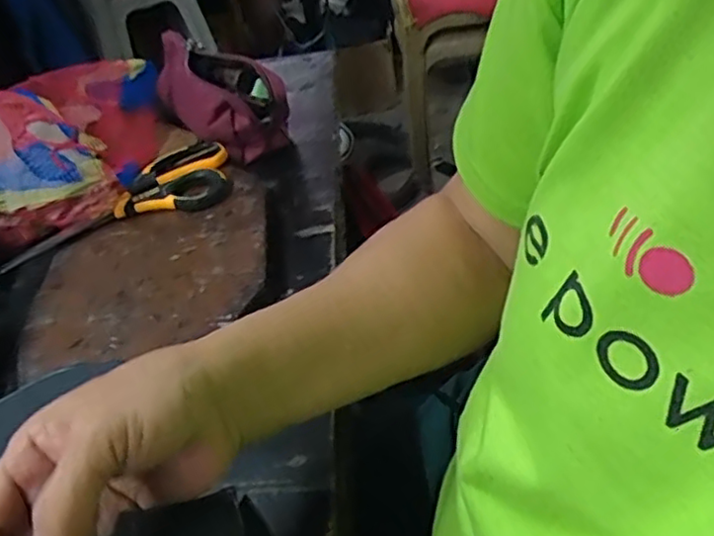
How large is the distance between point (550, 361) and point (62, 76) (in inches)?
25.49

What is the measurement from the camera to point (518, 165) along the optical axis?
0.30m

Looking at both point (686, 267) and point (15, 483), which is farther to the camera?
point (15, 483)

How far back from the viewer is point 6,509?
0.845 feet

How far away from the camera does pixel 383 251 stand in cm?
37.9

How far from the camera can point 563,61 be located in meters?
0.24

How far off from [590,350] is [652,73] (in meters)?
0.09

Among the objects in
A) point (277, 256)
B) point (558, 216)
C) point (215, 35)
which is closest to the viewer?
point (558, 216)

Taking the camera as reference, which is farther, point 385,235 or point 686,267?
point 385,235

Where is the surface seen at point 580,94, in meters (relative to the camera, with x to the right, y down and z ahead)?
(0.077, -0.060, 0.231)

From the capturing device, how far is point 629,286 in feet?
0.68

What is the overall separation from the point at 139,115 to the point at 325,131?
0.18 m

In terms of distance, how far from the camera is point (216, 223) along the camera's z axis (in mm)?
511

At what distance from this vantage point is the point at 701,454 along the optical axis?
20.5cm

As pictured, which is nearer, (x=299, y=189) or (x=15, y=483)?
(x=15, y=483)

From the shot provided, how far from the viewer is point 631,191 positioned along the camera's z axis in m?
0.21

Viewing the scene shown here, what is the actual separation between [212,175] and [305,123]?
0.13m

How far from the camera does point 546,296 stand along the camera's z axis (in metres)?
0.24

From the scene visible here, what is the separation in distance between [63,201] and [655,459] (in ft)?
1.59

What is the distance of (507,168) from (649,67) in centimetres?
11.3

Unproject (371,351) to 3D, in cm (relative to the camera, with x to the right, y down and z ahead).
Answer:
(0.8, 4.4, 34.4)

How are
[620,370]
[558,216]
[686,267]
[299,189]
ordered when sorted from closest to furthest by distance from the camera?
1. [686,267]
2. [620,370]
3. [558,216]
4. [299,189]

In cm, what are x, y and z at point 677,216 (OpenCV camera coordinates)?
(9.2, -1.5, 19.3)
